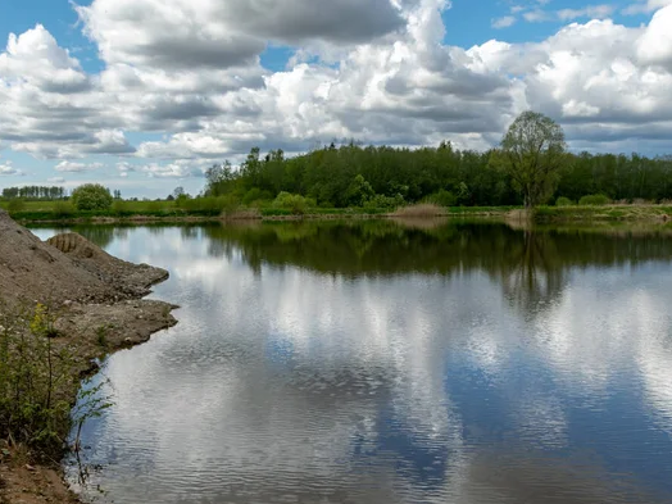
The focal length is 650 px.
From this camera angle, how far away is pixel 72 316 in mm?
21288

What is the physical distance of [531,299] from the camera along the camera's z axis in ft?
85.7

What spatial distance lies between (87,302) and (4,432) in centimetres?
1451

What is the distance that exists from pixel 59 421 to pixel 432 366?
8.69 m

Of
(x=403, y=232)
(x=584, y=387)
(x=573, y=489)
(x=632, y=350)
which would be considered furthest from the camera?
(x=403, y=232)

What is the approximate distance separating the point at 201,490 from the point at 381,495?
273 centimetres

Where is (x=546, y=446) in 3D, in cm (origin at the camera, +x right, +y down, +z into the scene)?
(370, 341, 1135)

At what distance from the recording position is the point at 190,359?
17.6 meters

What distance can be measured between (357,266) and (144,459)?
91.6 feet

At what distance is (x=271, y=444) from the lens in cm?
1165

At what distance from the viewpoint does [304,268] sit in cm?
3787

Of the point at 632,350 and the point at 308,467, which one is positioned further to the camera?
the point at 632,350

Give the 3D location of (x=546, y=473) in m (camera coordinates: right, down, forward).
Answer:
(3.36, 3.53, 10.32)

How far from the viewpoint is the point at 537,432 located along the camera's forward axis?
12.0 m

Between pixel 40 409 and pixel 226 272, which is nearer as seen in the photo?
pixel 40 409

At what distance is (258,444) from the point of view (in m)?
11.7

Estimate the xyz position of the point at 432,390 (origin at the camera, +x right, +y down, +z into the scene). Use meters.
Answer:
(2.16, 3.09, 14.52)

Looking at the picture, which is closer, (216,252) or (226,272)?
(226,272)

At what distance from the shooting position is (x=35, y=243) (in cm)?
2811

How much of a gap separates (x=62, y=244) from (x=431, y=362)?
2588 centimetres

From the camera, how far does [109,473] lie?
10.7m

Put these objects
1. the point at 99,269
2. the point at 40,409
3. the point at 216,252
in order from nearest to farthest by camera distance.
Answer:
the point at 40,409 < the point at 99,269 < the point at 216,252

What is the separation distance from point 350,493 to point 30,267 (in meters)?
19.8
